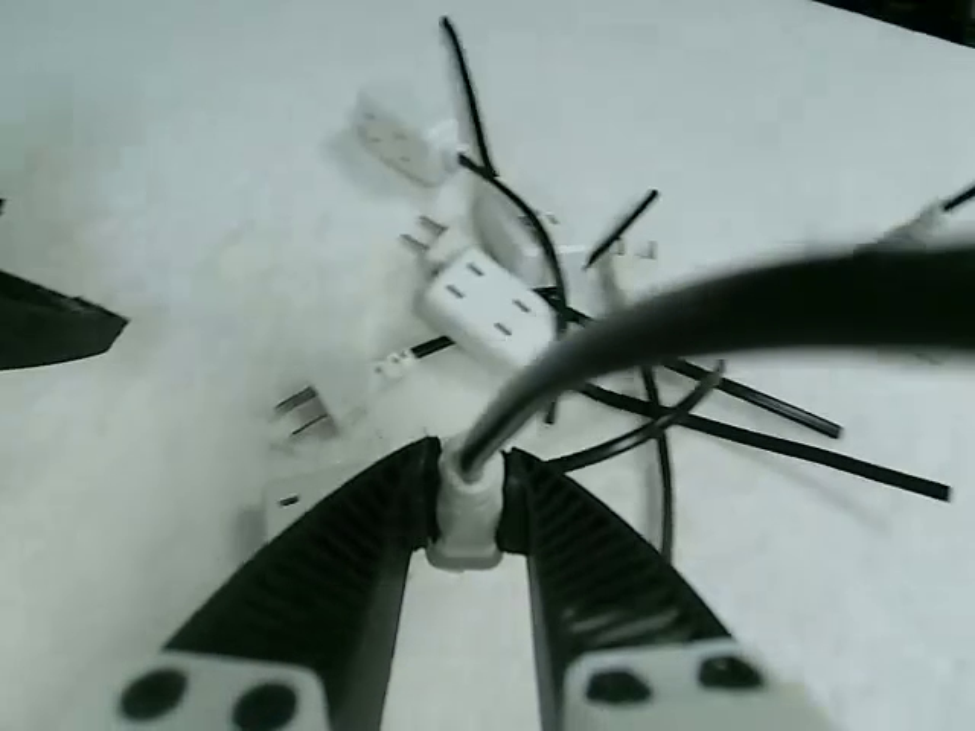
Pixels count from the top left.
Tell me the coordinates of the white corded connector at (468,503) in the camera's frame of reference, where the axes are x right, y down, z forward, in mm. (-6, 24, 120)
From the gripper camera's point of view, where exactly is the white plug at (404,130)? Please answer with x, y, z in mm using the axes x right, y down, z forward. (-40, -96, 281)
